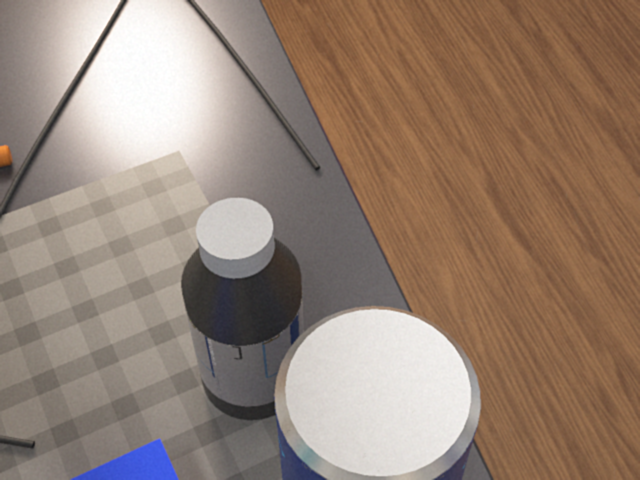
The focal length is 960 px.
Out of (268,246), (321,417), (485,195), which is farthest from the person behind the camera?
(485,195)

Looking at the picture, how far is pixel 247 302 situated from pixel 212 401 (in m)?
0.093

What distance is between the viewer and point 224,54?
1.978ft

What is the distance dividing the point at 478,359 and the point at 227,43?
0.713 m

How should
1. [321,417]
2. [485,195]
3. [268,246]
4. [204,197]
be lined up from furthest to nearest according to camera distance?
[485,195] > [204,197] > [268,246] > [321,417]

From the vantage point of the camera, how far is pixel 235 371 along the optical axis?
416 mm

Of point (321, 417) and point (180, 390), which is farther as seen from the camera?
point (180, 390)

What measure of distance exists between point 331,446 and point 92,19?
0.394 meters

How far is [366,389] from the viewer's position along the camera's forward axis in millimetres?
342

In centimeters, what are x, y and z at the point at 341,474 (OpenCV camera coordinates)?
(0.7, 7.9, 32.5)

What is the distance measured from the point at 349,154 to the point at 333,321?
1.065m

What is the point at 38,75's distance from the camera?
593 mm

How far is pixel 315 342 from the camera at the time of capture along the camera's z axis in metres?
0.354

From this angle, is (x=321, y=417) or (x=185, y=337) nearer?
(x=321, y=417)

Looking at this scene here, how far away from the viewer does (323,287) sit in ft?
1.639

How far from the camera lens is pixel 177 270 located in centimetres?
50.6

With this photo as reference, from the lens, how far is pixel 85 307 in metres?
0.493

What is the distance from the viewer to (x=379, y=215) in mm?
1345

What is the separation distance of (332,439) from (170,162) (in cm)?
26.3

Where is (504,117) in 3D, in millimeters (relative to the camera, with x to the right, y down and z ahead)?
(279, -185, 1453)

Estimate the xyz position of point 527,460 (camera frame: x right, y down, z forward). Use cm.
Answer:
(24.4, 25.9, 112.9)

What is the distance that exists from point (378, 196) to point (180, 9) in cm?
76.2
